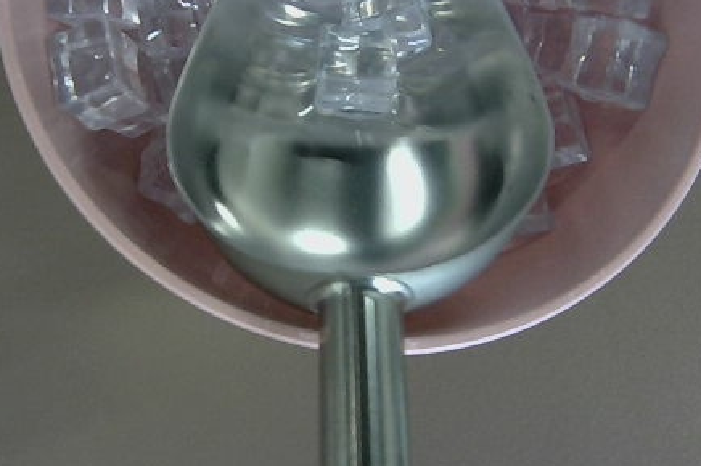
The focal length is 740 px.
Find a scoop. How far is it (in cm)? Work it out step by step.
Pixel: (359, 219)
Endpoints: (247, 276), (550, 147)
Span in the image = √((550 − 247)² + (276 − 147)²) = 329 px
Real span ≈ 7.2 cm
Depth = focal length × real span / span in the image = 740 × 7.2 / 329 = 16.2 cm
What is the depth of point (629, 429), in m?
0.277
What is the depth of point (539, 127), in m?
0.162
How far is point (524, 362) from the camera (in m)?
0.278
